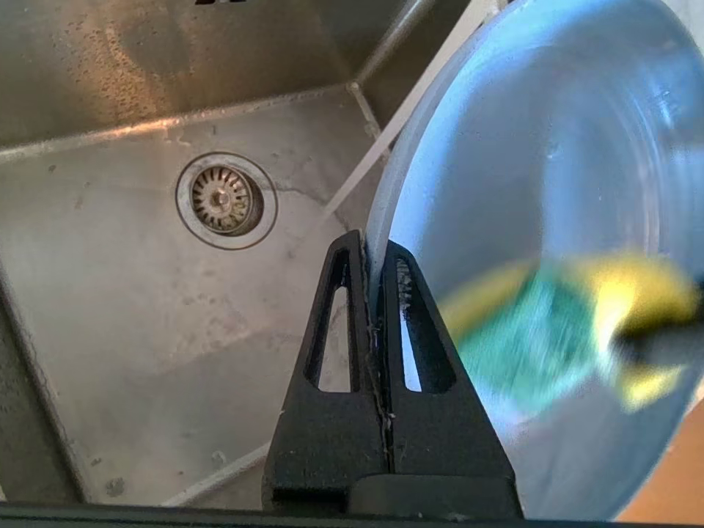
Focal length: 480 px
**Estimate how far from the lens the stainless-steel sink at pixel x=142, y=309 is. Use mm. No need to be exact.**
Approx. 462 mm

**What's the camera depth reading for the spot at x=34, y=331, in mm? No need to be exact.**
Approx. 410 mm

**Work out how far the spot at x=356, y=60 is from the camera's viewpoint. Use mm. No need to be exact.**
Approx. 611 mm

